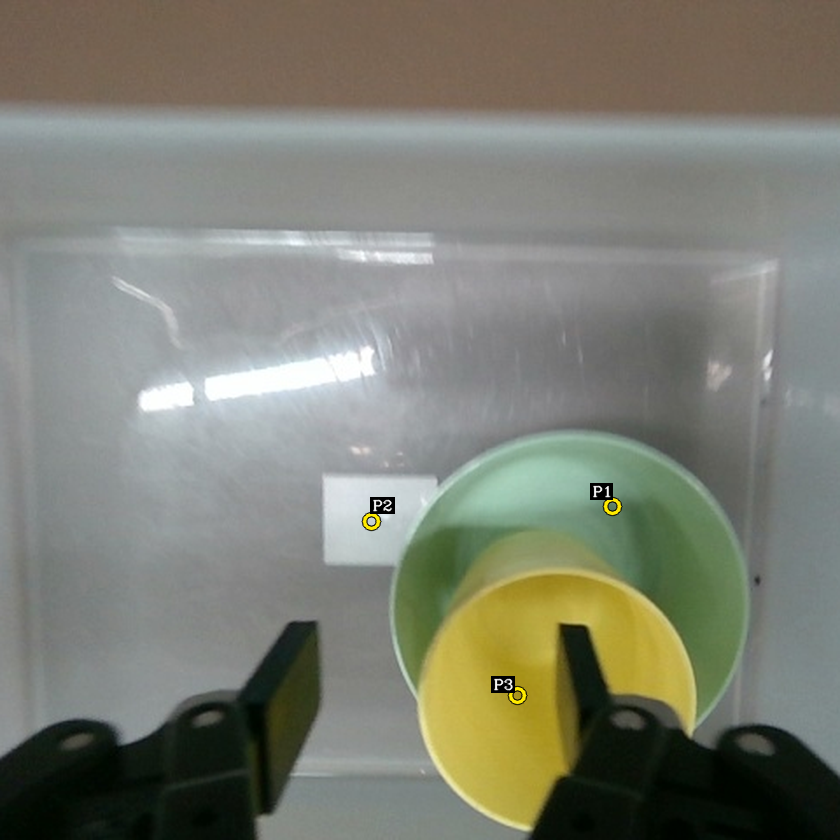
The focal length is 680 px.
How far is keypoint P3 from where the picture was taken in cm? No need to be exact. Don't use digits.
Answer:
Twenty-four centimetres.
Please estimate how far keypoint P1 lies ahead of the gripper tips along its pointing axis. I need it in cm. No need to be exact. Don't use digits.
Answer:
Ten centimetres.
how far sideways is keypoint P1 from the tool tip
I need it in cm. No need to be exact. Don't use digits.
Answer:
Six centimetres to the right.
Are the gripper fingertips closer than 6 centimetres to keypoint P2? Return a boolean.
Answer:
False
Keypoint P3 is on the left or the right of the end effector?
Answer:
Right.
